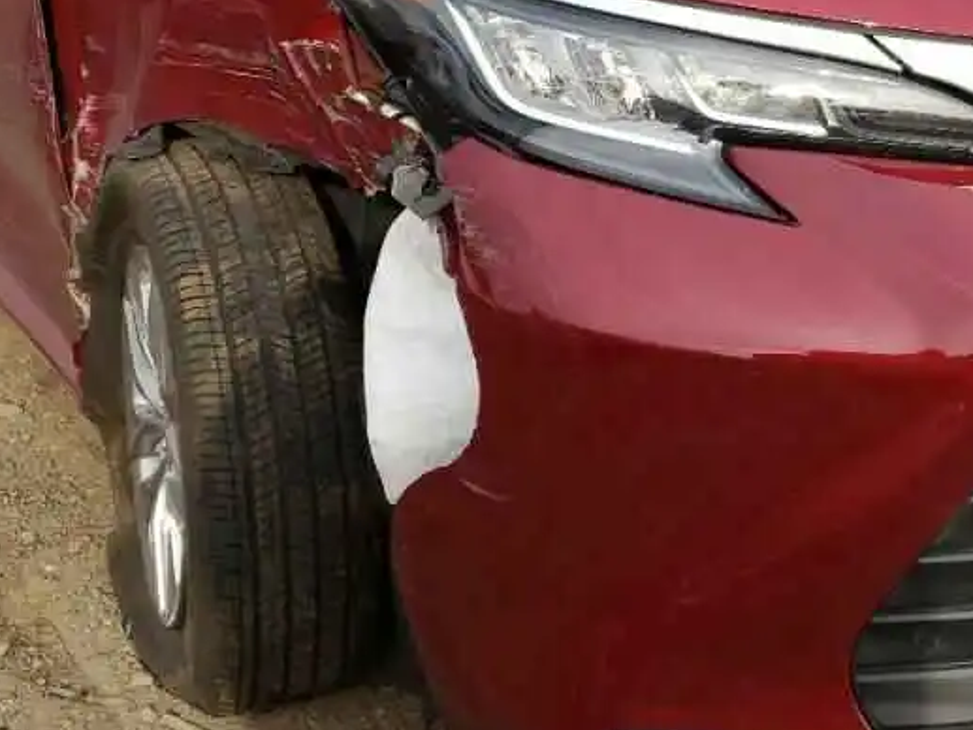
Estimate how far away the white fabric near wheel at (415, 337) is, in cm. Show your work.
Edges: (402, 210), (400, 500)
Actual span ≈ 26.9 cm
Span in pixels = √((402 − 400)² + (500 − 210)²) = 290 px
Focal length ≈ 1960 px
Depth = focal length × actual span / span in pixels = 1960 × 26.9 / 290 = 181.8 cm
